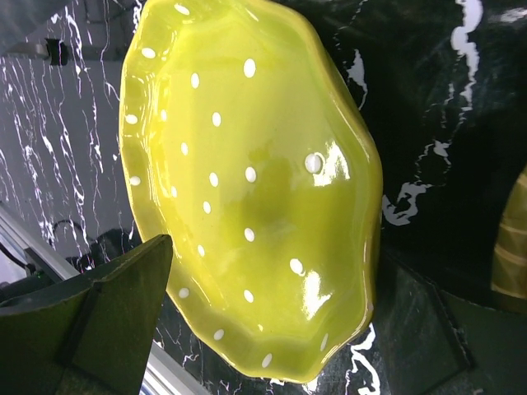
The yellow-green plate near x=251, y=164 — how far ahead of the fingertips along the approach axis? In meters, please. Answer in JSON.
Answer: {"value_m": 0.033}
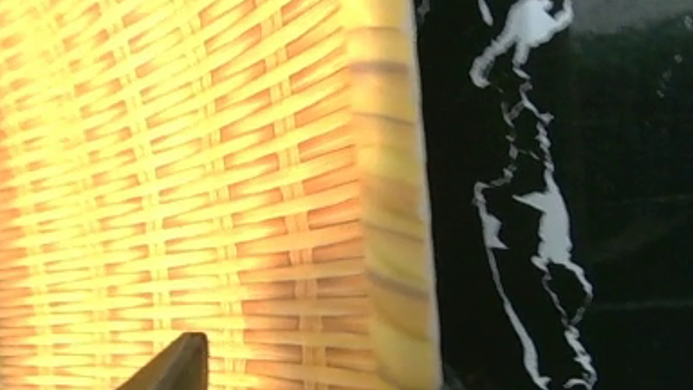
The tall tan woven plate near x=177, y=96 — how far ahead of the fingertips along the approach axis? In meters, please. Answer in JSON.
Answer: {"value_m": 0.061}
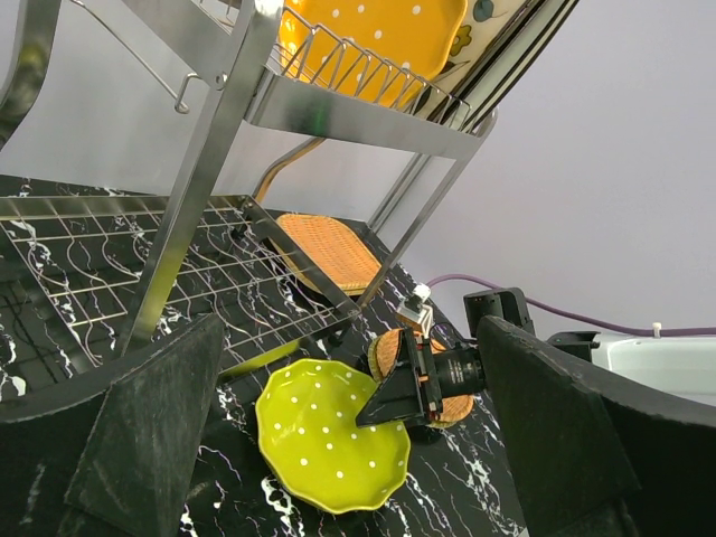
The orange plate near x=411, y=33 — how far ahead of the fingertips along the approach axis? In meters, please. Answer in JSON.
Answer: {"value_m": 0.349}
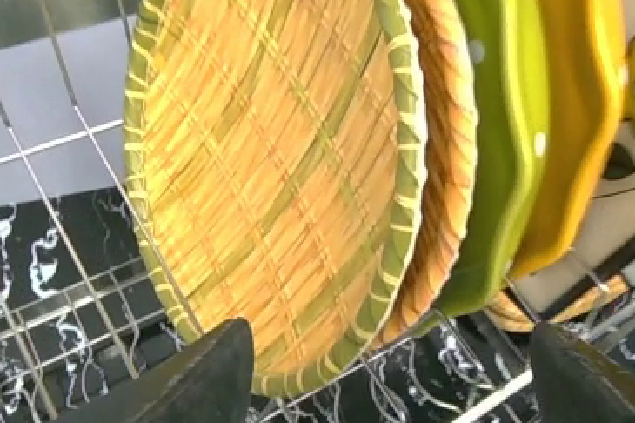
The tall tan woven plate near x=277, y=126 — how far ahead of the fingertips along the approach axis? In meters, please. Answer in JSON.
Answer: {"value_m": 0.110}
